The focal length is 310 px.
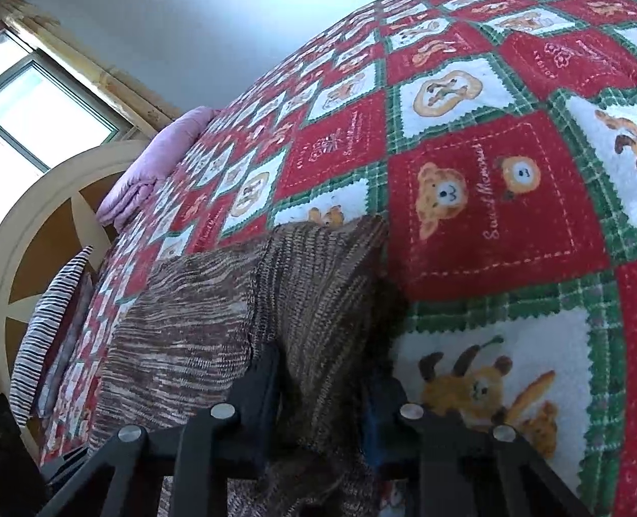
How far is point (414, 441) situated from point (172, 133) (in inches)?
49.35

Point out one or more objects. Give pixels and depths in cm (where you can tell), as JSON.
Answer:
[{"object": "arched headboard", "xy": [32, 237]}, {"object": "pink folded blanket", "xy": [149, 160], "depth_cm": 94.7}, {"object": "striped pillow", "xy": [52, 328], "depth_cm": 65.4}]

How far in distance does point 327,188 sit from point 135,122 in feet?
5.65

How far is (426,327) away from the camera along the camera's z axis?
0.10 meters

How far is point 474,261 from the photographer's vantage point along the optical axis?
0.332 feet

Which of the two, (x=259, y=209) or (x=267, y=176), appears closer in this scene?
(x=259, y=209)

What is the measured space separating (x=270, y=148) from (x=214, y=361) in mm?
256

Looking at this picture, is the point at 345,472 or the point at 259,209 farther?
the point at 259,209

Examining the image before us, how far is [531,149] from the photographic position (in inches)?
4.10

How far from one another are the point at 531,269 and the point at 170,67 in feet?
7.68

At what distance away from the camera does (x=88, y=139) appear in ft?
4.41

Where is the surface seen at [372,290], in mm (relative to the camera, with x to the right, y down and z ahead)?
(18, 11, 103)

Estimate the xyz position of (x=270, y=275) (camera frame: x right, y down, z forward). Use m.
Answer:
(-0.018, 0.007, 0.119)

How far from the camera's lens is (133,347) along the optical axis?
0.16 m

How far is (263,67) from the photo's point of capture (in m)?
1.69

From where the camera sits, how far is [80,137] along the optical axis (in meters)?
1.30

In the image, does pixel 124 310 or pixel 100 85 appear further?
pixel 100 85

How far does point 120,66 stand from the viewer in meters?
1.37
